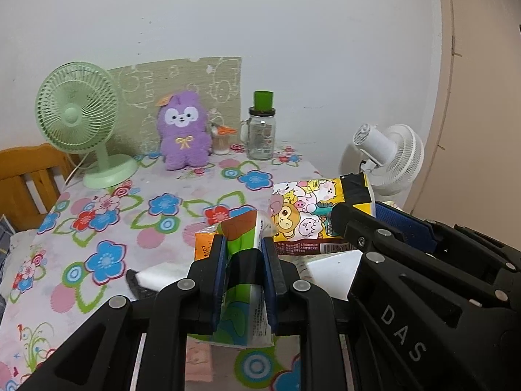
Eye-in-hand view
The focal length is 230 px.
Q1. What does the purple plush toy measure across in m?
A1. Approx. 0.125 m

Q2. nearer the camera? the green desk fan or the purple plush toy
A2. The green desk fan

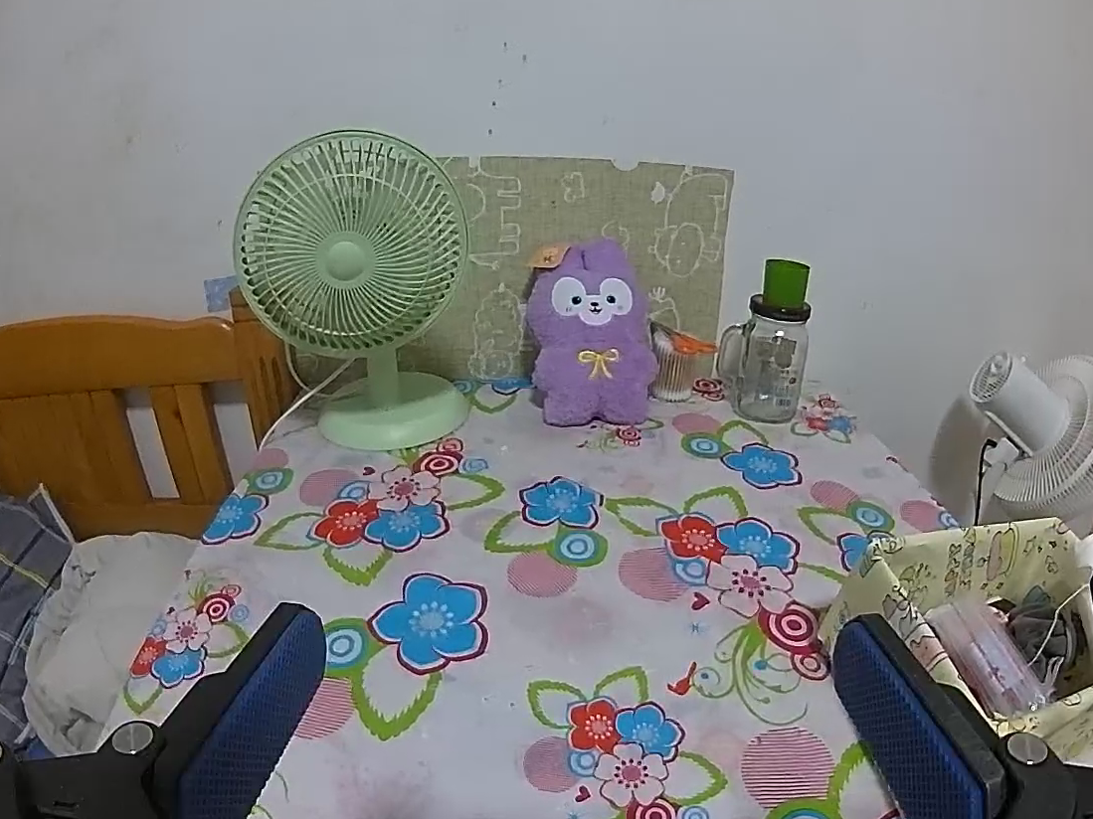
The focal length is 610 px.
Q3. nearer the camera? the green desk fan or the green lid
A3. The green desk fan

